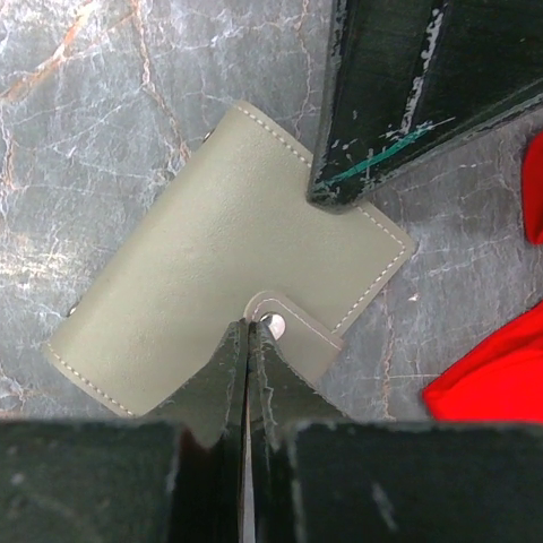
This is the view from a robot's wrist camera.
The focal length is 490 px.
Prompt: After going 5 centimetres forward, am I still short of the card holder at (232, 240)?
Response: no

